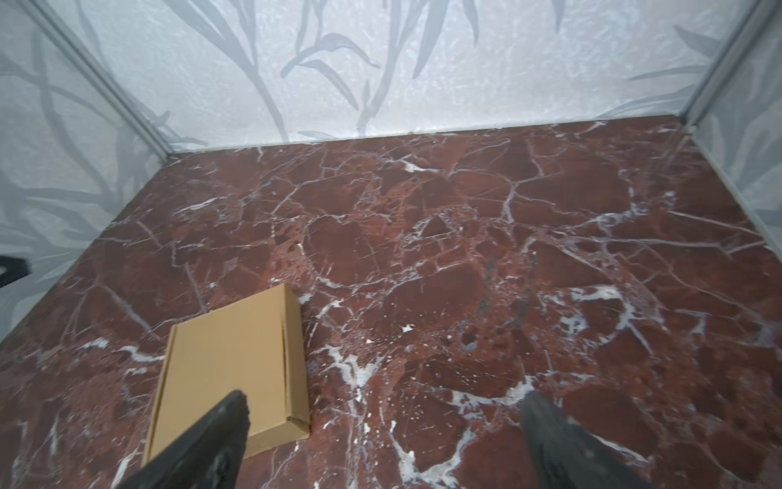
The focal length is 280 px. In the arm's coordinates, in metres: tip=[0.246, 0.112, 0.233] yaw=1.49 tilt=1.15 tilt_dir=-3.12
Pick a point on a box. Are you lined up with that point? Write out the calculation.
Box: at (232, 360)
Where the gripper would land if lowered straight down: (428, 453)
Error right in the picture ≈ -0.208 m
Error up in the picture ≈ 0.082 m
Picture right, in the arm's axes = (cos(yaw), sin(yaw)) = (cos(1.49), sin(1.49)) = (0.081, 0.997)
Picture up, in the arm's axes = (-sin(yaw), cos(yaw)) = (-0.997, 0.081)
Move = error right · picture right + error up · picture up = -0.208 · (0.081, 0.997) + 0.082 · (-0.997, 0.081) = (-0.099, -0.201) m
Goal = tip + move = (0.246, 0.112) + (-0.099, -0.201) = (0.147, -0.089) m
Length of the move = √((-0.099)² + (-0.201)²) = 0.224 m
Lined up (within 0.02 m)? 0.224 ≥ 0.02, so no
